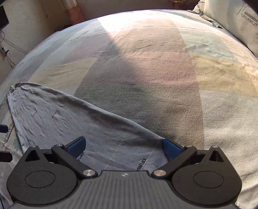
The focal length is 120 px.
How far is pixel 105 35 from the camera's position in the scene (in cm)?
43.3

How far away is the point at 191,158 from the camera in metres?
0.073

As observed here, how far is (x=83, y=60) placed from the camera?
32.4 centimetres

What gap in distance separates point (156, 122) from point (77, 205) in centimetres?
14.7

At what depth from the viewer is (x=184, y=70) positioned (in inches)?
8.31

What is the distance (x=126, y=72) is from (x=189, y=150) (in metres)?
0.199

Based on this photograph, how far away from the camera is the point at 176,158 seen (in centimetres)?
7.2

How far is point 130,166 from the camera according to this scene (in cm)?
13.5

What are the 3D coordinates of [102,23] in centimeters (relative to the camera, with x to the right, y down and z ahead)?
(-14.8, -57.1, 62.7)

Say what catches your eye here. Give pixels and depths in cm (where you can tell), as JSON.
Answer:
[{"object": "pillow", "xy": [238, 20]}, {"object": "garment", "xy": [64, 119], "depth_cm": 20.5}]

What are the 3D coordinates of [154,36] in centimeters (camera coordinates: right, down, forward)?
(9.5, -24.2, 32.9)

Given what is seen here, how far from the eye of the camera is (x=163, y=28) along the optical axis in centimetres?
37.1

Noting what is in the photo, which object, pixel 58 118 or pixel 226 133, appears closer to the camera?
pixel 226 133

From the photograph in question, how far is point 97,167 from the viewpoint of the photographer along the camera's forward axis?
0.466 feet

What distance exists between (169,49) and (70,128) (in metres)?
0.290

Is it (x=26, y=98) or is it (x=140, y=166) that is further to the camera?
(x=26, y=98)

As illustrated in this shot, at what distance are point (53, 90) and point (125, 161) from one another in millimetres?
253

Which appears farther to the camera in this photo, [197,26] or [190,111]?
[197,26]
